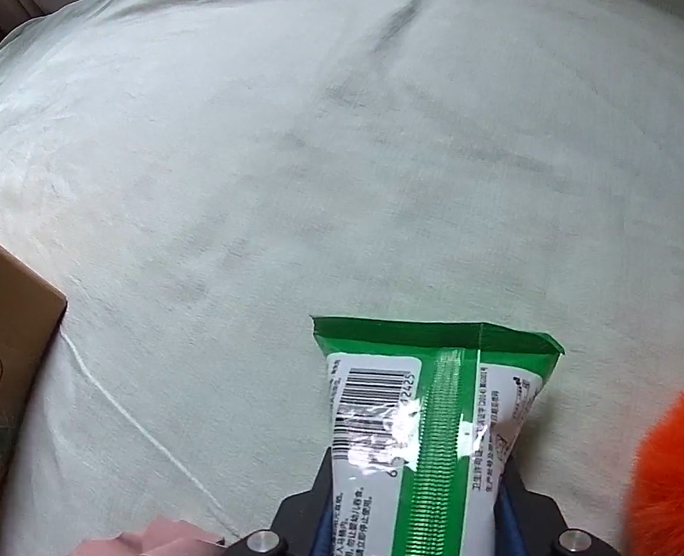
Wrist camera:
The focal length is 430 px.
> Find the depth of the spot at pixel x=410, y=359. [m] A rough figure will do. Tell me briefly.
Seen from the camera, the spot at pixel x=410, y=359 lies at a depth of 0.11 m.
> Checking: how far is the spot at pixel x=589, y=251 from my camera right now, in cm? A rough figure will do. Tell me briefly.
The spot at pixel x=589, y=251 sits 13 cm from the camera.
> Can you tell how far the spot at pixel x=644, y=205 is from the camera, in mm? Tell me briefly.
The range from the camera to the spot at pixel x=644, y=205 is 138 mm.
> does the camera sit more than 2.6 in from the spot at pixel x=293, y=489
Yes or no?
yes
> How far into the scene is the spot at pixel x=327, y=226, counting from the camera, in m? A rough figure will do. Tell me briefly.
The camera sees the spot at pixel x=327, y=226 at a depth of 0.16 m.
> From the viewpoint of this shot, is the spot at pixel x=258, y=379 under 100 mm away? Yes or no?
no
